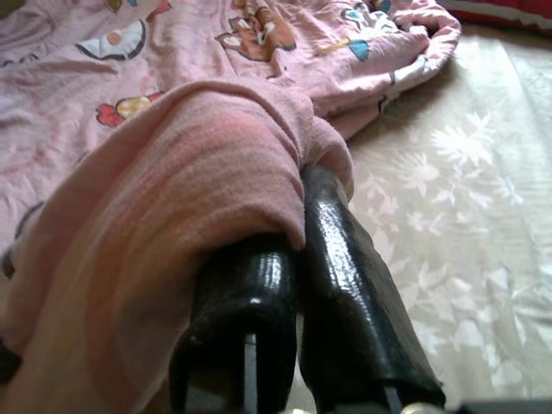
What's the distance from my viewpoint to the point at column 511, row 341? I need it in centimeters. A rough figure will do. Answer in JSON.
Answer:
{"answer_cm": 33}
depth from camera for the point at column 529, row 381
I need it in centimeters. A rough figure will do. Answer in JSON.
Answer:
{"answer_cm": 30}
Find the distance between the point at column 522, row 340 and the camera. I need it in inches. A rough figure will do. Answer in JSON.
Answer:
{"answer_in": 13}
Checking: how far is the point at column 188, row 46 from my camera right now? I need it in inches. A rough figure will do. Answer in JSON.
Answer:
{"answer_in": 26}
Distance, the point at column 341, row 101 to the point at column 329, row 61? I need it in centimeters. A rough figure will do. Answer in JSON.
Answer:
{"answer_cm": 8}
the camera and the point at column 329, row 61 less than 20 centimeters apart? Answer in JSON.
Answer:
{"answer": false}
